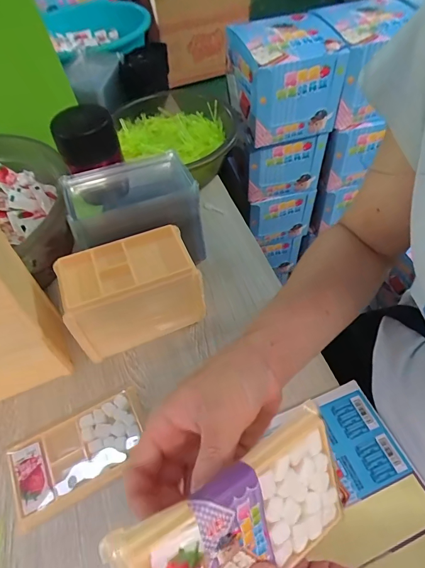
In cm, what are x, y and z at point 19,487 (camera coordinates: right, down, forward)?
(-18.0, 18.9, 34.3)

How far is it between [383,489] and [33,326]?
346 mm

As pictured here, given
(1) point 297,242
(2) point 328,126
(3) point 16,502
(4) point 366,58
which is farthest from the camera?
(1) point 297,242

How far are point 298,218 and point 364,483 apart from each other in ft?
1.934

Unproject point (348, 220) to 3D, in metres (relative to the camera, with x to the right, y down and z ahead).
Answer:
(0.138, -0.065, 0.374)

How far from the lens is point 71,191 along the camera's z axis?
1.404 ft

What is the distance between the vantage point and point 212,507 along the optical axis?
17.2 centimetres

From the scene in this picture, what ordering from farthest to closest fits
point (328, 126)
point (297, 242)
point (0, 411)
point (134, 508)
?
point (297, 242), point (328, 126), point (0, 411), point (134, 508)

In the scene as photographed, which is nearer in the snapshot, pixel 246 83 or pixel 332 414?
pixel 332 414

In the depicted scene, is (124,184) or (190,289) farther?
(124,184)

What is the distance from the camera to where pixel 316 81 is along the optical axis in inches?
22.97

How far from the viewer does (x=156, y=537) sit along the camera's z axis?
0.159 meters

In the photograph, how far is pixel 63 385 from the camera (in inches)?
16.32

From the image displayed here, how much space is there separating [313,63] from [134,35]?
1.423 feet

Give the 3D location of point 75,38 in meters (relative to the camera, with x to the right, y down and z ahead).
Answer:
(-0.321, -0.577, 0.867)

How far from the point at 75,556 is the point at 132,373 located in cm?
16.8

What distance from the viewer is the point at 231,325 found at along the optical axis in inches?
17.44

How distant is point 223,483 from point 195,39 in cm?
272.3

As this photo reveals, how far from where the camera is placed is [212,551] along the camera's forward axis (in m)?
0.172

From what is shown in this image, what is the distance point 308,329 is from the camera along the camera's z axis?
0.309 metres

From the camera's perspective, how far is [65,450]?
1.183 feet

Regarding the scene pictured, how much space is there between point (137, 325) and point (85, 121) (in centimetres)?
23.9

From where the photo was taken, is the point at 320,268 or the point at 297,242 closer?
the point at 320,268
